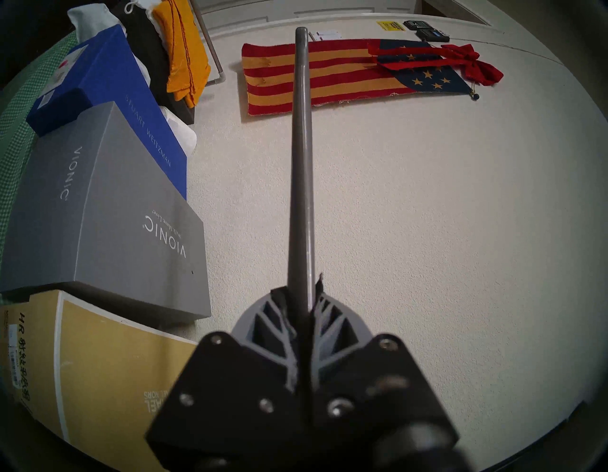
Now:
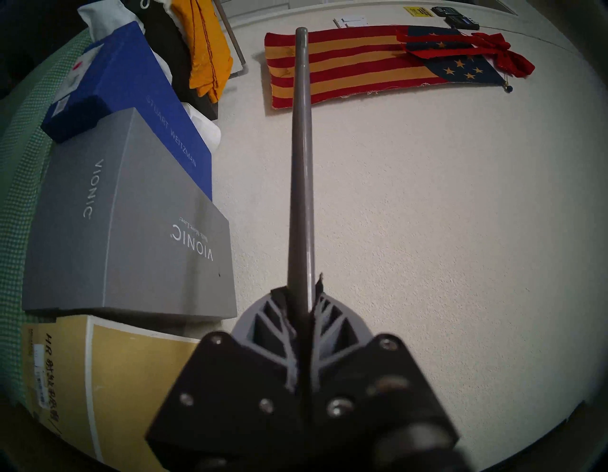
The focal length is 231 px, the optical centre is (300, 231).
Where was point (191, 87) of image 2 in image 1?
[168, 91]
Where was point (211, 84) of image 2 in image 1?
[188, 89]
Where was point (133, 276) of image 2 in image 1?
[104, 257]
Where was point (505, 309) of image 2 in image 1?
[476, 302]
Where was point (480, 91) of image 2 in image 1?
[446, 100]
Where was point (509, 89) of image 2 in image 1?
[476, 97]
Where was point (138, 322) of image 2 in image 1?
[108, 308]
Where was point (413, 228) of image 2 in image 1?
[383, 227]
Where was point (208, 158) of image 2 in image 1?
[183, 160]
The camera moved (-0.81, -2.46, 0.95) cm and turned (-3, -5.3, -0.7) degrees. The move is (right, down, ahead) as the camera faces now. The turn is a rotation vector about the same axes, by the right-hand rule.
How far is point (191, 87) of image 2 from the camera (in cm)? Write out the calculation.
Same point in image 1: (168, 91)
Lens distortion: too large to triangulate
Depth by eye ≈ 41.5 cm
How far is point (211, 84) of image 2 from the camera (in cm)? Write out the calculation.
Same point in image 1: (188, 89)
Lens distortion: too large to triangulate
Depth by eye ≈ 47.3 cm
